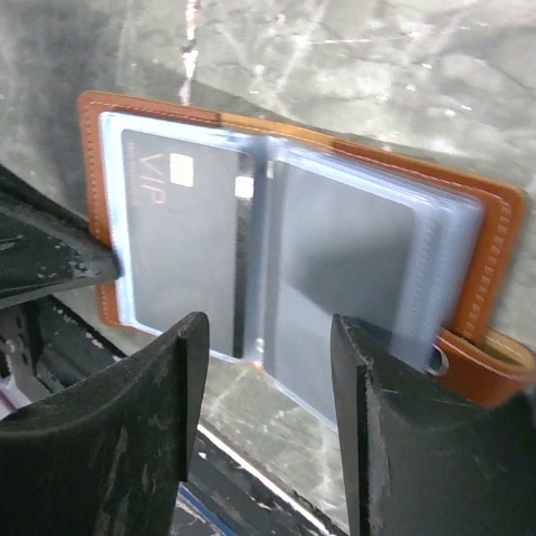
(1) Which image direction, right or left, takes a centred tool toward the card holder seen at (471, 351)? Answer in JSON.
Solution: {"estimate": "right"}
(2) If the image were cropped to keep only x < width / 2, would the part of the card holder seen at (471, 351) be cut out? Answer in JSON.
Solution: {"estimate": "yes"}
